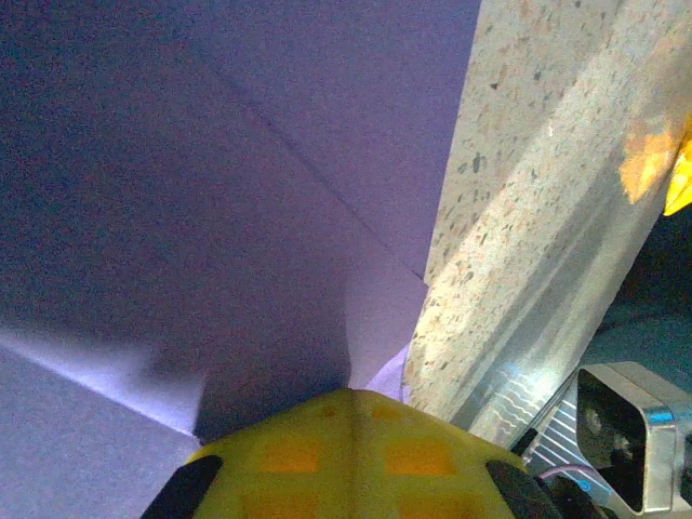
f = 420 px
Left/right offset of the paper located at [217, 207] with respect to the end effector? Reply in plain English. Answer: For the fingers to line up with the paper located at [217, 207], the hand should shift 1.6 centimeters to the left.
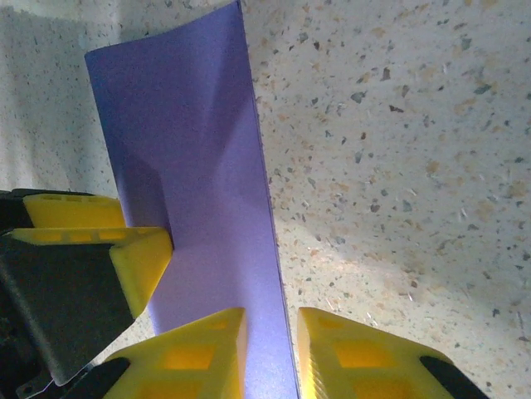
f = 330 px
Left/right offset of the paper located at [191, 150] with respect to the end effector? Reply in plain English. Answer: For the fingers to line up with the paper located at [191, 150], the hand should shift 3.7 centimeters to the left.
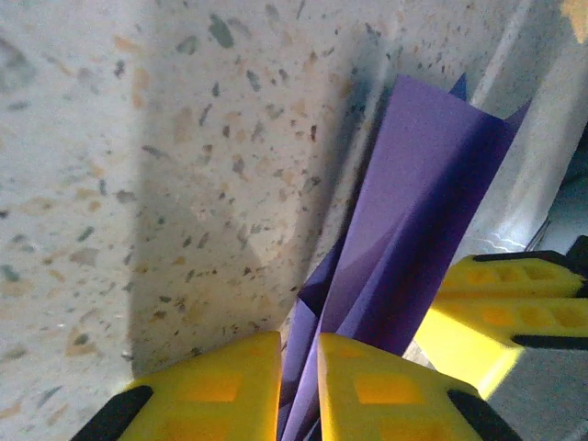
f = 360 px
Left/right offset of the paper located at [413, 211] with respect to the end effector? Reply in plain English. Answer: For the fingers to line up with the paper located at [413, 211], the hand should shift 3.4 centimeters to the right.
